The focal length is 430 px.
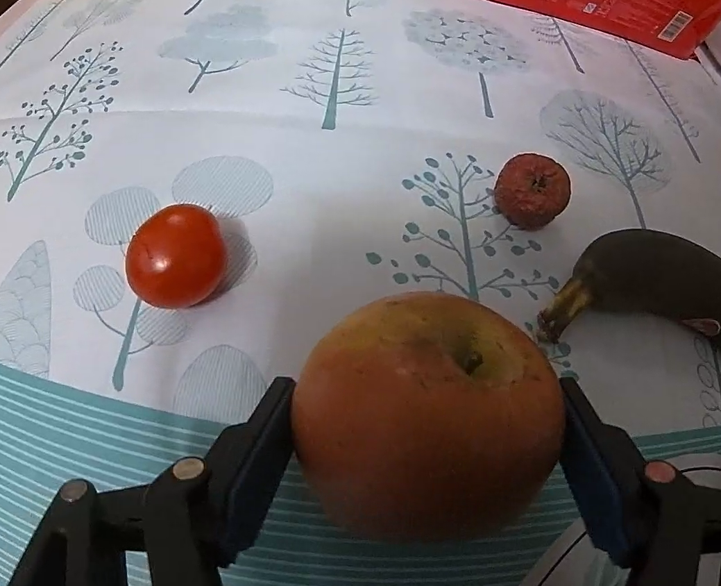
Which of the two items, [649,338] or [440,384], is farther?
[649,338]

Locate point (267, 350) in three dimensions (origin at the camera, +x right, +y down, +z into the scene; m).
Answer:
(-0.031, 0.019, 0.140)

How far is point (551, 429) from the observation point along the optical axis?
0.086 m

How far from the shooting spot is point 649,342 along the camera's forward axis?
6.00 inches

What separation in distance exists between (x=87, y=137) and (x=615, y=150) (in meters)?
0.289

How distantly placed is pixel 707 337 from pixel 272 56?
0.273m

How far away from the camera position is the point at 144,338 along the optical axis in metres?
0.136

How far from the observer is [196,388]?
13.1 centimetres

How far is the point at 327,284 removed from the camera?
15.2 cm

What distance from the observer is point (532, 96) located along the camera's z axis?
8.51 inches

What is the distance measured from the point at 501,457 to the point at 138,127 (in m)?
0.205

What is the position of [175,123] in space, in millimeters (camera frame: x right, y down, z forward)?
(-91, -79, 181)

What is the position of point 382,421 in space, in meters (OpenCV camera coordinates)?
(0.004, 0.025, 0.081)

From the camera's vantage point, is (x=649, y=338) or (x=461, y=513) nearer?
(x=461, y=513)

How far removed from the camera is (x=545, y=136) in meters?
0.201

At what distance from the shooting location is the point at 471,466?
7.9cm

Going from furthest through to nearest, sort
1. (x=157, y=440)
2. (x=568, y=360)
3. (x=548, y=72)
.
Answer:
(x=548, y=72) → (x=568, y=360) → (x=157, y=440)

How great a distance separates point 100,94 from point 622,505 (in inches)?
10.87

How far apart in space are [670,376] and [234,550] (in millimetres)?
176

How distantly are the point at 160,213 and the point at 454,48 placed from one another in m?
0.202

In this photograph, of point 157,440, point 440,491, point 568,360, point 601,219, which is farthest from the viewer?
point 601,219

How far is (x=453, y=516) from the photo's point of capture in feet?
0.269
